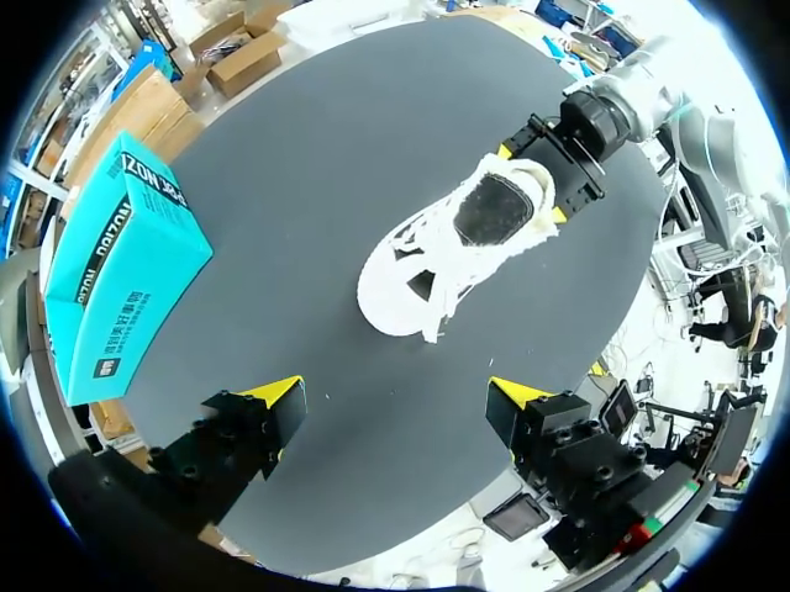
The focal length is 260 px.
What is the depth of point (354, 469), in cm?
24.9
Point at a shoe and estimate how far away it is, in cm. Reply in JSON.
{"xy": [446, 249], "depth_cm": 19.8}
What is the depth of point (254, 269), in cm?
27.1
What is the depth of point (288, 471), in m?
0.243
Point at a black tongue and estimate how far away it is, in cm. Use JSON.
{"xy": [498, 209], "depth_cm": 19.4}
